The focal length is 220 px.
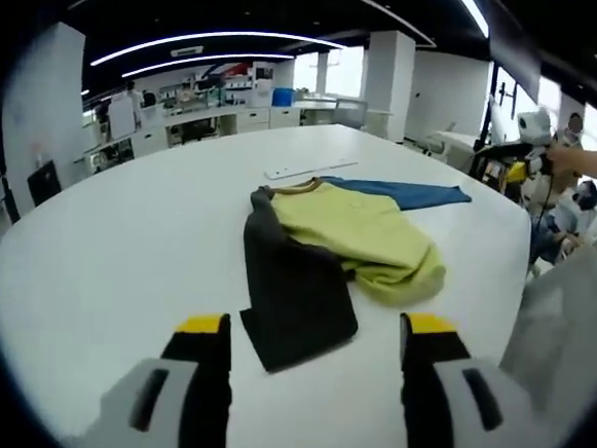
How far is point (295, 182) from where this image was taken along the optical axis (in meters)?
0.521

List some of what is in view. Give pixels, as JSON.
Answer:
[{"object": "white table", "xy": [118, 251]}]

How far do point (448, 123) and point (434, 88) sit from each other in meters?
0.940

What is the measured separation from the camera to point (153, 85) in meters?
4.359

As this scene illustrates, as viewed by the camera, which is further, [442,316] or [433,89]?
[433,89]

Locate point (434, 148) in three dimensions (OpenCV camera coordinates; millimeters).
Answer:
(2049, -1164, 2690)

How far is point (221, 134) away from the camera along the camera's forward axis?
2.773m

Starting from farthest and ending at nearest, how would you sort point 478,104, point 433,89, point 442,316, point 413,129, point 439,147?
point 413,129 > point 433,89 > point 478,104 > point 439,147 > point 442,316

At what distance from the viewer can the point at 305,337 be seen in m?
0.203

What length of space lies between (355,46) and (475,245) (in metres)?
6.458

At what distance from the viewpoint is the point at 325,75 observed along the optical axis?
5.533 meters

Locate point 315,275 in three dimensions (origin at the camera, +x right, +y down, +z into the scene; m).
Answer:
(0.021, 0.062, 0.254)

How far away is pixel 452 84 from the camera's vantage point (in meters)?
3.215

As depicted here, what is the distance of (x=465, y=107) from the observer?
10.490 feet

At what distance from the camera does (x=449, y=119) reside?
11.999 ft

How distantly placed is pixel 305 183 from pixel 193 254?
301 mm

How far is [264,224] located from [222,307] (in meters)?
0.134

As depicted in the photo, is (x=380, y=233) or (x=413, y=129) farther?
(x=413, y=129)
